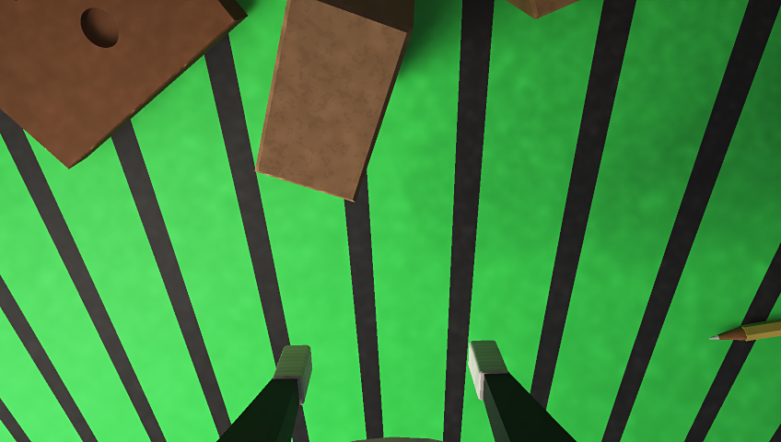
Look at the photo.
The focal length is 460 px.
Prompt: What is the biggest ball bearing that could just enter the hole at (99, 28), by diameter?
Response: 12 millimeters.

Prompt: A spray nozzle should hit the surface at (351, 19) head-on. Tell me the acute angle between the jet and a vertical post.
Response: 0°.

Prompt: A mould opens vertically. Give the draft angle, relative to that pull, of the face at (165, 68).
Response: 90°.

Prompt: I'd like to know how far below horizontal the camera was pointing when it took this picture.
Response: 59°.

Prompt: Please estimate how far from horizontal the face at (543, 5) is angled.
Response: 0°.

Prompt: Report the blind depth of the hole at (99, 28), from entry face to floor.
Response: 3 millimeters.

